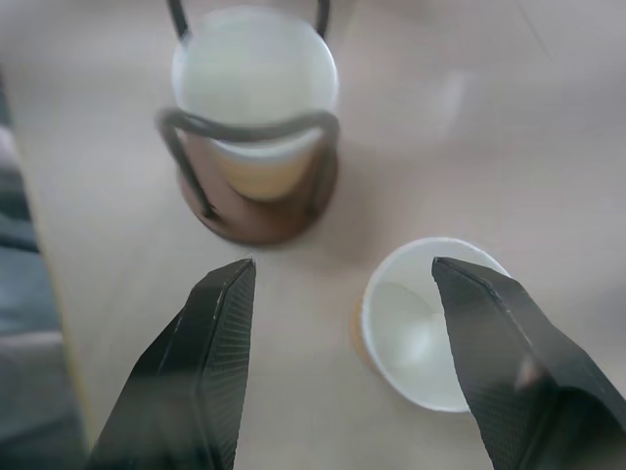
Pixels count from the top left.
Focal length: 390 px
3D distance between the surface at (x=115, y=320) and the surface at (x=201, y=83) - 14.9 centimetres
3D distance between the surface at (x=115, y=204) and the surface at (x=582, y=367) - 25.1 centimetres
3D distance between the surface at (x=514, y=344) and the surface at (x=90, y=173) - 25.9 centimetres
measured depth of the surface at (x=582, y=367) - 6.1 centimetres
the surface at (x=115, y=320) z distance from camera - 23.0 centimetres
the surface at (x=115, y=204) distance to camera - 24.4 centimetres
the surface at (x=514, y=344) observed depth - 6.5 centimetres
